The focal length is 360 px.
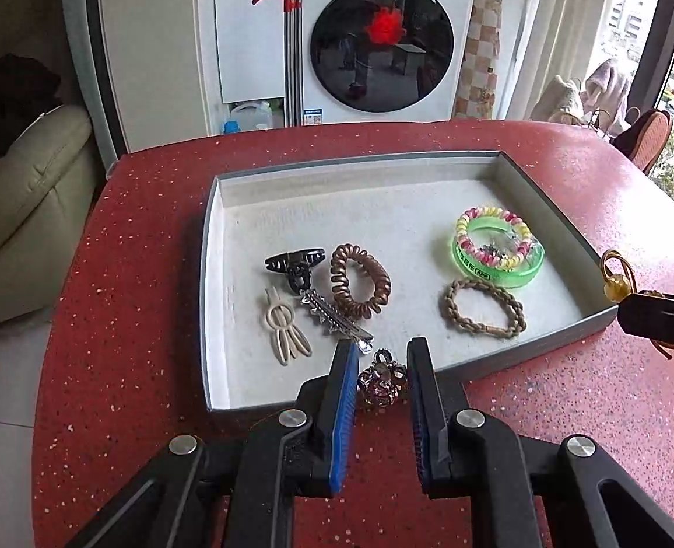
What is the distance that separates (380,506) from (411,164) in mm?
290

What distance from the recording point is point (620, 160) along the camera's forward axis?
0.424 meters

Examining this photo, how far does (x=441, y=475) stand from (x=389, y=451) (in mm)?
130

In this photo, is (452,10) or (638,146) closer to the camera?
(638,146)

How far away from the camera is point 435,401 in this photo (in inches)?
3.46

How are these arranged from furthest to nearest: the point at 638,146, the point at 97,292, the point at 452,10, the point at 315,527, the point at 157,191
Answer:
the point at 452,10, the point at 638,146, the point at 157,191, the point at 97,292, the point at 315,527

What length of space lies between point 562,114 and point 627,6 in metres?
0.619

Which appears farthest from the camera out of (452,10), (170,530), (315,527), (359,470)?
(452,10)

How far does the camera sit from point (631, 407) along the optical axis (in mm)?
182

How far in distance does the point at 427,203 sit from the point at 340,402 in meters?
0.266

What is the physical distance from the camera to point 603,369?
0.674 ft

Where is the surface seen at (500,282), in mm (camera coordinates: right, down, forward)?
(122, 7, 249)

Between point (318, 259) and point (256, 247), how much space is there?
5.8cm

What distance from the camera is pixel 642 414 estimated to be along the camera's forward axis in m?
0.176

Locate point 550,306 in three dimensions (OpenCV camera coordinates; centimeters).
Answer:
(16.3, 2.7, 24.3)

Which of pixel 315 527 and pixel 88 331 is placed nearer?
pixel 315 527

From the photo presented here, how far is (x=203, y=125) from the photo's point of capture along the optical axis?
2.882 ft

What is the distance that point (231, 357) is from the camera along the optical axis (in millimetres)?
222

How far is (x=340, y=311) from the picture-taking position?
0.793 ft

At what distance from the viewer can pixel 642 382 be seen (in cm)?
19.2

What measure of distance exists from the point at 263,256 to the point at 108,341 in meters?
0.143

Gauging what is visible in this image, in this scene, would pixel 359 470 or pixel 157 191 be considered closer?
pixel 359 470

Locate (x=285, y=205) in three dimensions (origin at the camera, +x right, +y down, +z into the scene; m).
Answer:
(-0.047, -0.062, 0.322)
